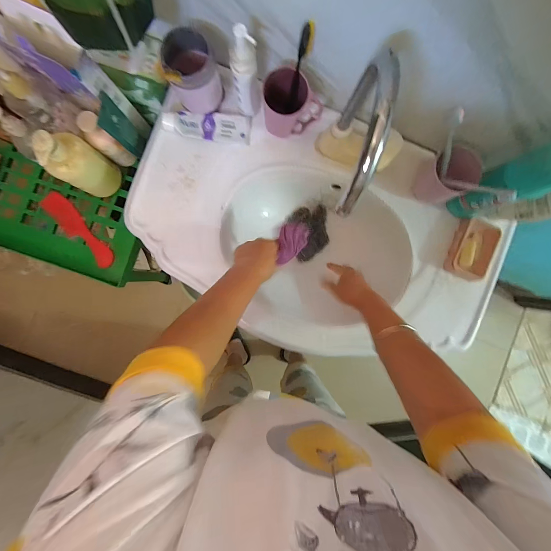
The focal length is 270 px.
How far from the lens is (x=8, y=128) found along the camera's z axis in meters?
0.50

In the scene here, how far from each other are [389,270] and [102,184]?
2.089 feet

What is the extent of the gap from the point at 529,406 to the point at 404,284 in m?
1.29

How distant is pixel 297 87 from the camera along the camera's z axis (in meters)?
0.47

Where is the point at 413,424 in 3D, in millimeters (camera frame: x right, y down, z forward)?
(182, 196, 357)

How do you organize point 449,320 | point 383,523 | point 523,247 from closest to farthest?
point 383,523 → point 449,320 → point 523,247

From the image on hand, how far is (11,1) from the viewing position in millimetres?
384

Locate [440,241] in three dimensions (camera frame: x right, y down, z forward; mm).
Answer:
(347, -71, 570)

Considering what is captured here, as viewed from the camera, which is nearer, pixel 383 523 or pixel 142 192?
pixel 383 523

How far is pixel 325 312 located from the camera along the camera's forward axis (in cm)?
64.8

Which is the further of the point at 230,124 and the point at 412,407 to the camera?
the point at 230,124

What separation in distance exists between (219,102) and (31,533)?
1.993 feet

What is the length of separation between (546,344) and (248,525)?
5.537 feet

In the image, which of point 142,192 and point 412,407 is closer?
point 412,407

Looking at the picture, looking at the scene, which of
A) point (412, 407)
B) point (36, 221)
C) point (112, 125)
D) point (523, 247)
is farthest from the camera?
point (523, 247)

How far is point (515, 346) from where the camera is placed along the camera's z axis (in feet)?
4.18

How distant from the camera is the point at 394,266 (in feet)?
1.87

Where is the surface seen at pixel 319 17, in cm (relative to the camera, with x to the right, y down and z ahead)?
(6.7, -39.8, 41.7)

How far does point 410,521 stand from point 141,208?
0.59 metres

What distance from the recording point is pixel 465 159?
1.554 feet

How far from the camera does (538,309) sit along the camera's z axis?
1237 millimetres

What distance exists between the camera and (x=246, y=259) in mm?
452

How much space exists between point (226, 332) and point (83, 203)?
528mm
